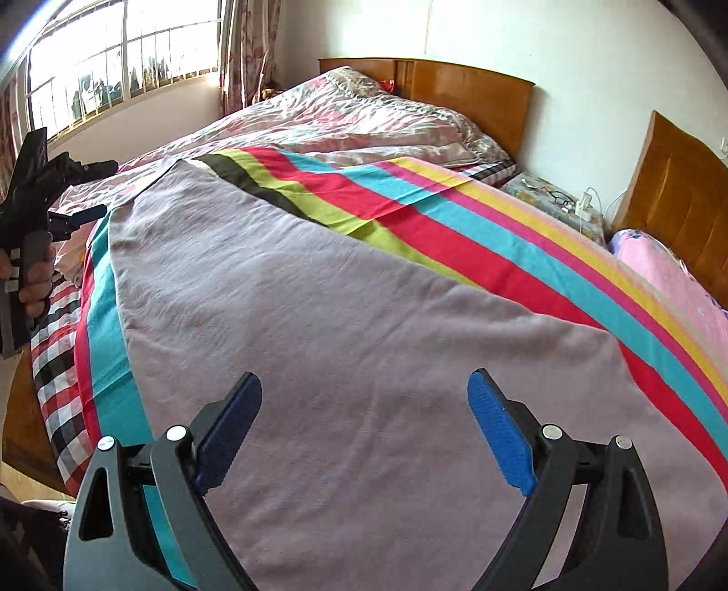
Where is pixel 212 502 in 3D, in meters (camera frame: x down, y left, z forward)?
(0.107, 0.082, 0.104)

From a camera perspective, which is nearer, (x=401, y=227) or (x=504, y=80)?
(x=401, y=227)

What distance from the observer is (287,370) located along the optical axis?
15.6cm

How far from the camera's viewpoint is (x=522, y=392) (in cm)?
15.0

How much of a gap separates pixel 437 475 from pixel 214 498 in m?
0.12

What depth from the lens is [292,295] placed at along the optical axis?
0.19 meters

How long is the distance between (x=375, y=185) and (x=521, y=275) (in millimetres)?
222

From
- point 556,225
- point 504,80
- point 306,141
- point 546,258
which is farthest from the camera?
point 504,80

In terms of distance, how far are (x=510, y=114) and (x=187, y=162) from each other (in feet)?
4.53

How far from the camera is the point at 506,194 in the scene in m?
0.38

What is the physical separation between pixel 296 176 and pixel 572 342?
40.1 centimetres

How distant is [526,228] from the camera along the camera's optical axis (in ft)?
1.03

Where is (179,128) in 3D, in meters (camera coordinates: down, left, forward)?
(-1.247, 1.353, 1.404)

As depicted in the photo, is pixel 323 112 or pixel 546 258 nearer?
pixel 546 258

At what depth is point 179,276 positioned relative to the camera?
203 millimetres

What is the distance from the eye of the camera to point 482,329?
0.18m

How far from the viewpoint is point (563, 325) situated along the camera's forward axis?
0.579 ft

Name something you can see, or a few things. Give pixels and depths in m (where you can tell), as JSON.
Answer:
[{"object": "window", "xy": [114, 58]}, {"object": "mauve knit pants", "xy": [346, 327], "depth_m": 0.178}, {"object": "floral quilt", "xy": [346, 118], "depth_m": 1.185}, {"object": "nightstand", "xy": [555, 199], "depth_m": 0.935}, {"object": "striped bedsheet", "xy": [455, 227], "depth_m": 0.296}]
